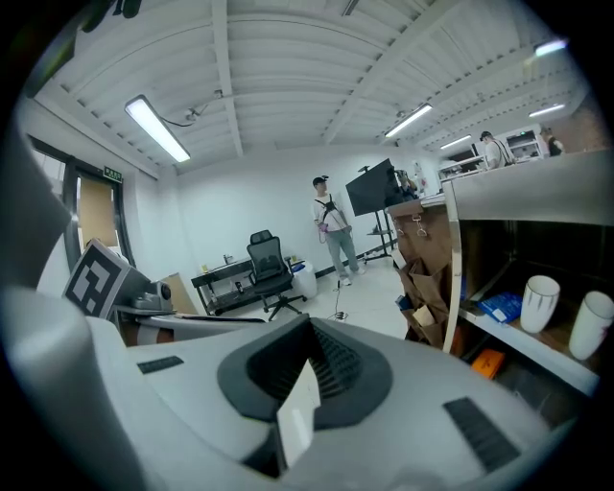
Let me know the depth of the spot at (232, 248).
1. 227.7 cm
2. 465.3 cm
1.
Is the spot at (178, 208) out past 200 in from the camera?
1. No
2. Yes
1.
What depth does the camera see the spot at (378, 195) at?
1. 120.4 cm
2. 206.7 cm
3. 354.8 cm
2.
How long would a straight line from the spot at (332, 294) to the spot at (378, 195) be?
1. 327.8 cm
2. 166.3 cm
2.
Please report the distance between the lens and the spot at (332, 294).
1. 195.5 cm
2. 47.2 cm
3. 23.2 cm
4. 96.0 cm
1.
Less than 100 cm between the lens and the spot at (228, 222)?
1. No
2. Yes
1.
